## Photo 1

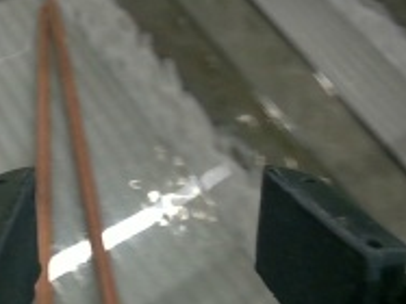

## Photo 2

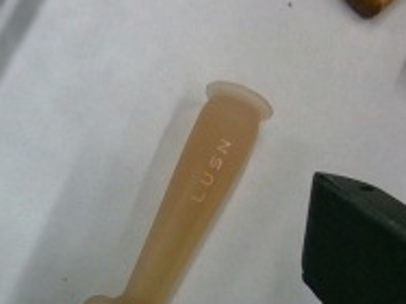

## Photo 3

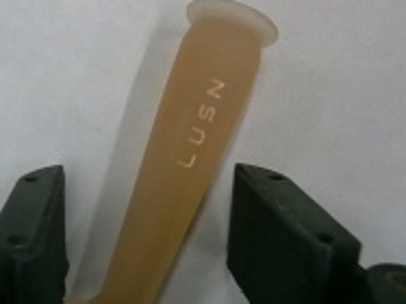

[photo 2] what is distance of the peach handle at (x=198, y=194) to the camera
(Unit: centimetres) ~13.6 centimeters
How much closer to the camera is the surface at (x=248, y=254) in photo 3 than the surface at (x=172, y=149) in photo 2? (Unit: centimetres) 6.0 centimeters
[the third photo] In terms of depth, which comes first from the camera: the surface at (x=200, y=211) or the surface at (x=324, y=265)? the surface at (x=324, y=265)
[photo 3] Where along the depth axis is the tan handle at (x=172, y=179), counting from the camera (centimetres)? ~10.3 centimeters
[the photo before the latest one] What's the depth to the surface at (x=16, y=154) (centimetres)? ~13.8 centimeters
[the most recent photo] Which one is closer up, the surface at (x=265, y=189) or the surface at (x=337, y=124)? the surface at (x=265, y=189)
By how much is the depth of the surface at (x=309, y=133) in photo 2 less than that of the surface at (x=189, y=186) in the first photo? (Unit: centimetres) 8.4 centimeters
